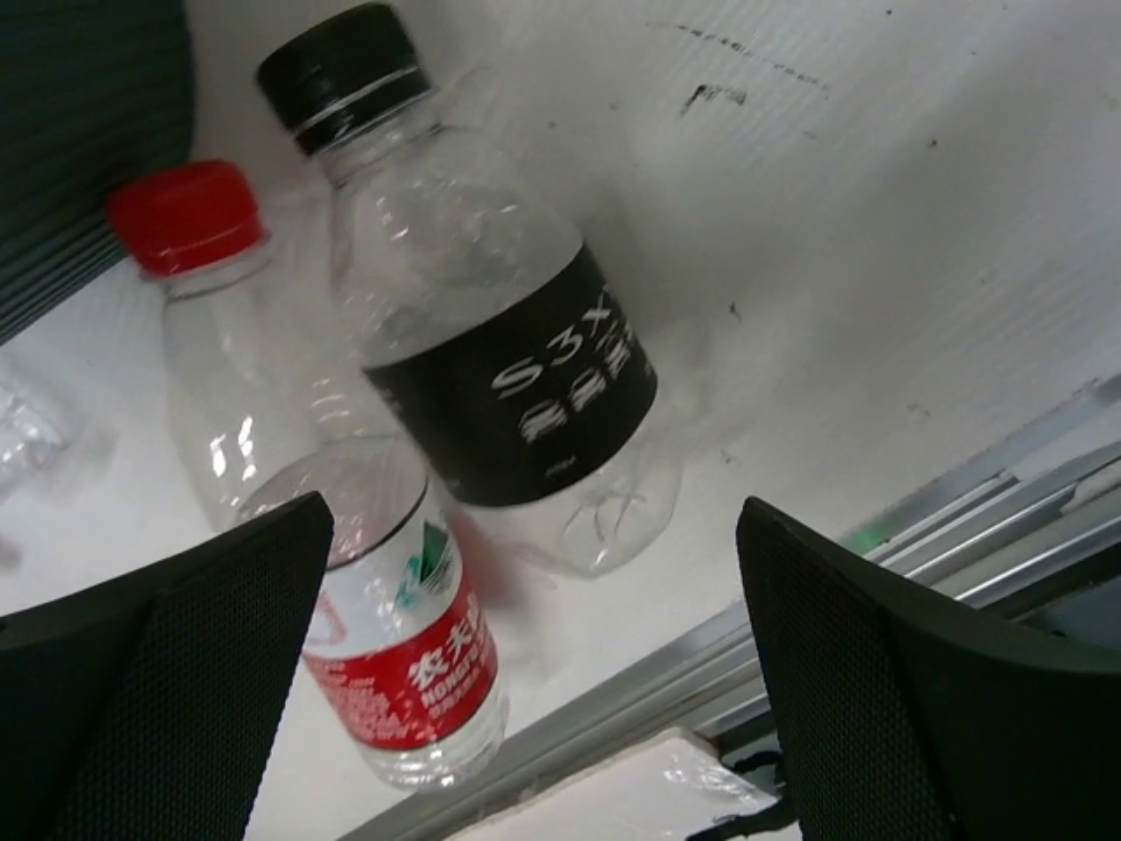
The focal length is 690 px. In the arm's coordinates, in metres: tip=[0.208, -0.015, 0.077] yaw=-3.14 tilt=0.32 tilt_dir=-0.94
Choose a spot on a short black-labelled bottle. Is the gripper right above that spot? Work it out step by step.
Short black-labelled bottle: pixel (493, 333)
Going straight down, the gripper lands at: (537, 490)
Offset right in the image: about -0.010 m
Offset up in the image: about 0.036 m
Image right, in the arm's axes = (cos(yaw), sin(yaw)) = (cos(-3.14), sin(-3.14)) = (-1.000, -0.002)
Image up, in the arm's axes = (-sin(yaw), cos(yaw)) = (0.002, -1.000)
Move = offset right * image right + offset up * image up = -0.010 * (-1.000, -0.002) + 0.036 * (0.002, -1.000) = (0.010, -0.036) m
Target = tip + move = (0.208, -0.015) + (0.010, -0.036) = (0.218, -0.051) m
Distance to move = sqrt(0.010^2 + (-0.036)^2) = 0.037 m
Lined up (within 0.02 m)? 0.037 >= 0.02, so no
